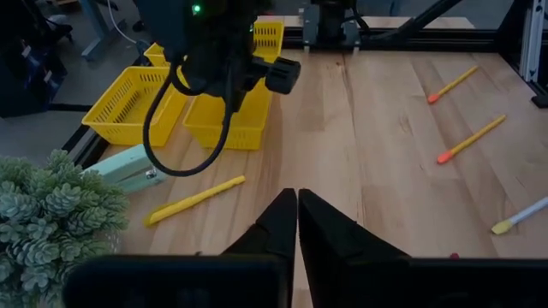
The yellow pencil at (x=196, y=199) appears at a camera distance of 35.5 centimeters.
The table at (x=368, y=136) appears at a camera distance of 43.5 centimeters.
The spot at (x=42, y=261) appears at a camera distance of 20.1 centimeters.
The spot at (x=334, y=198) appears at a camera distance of 36.1 centimeters.
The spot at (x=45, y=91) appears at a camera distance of 186.4 centimeters.
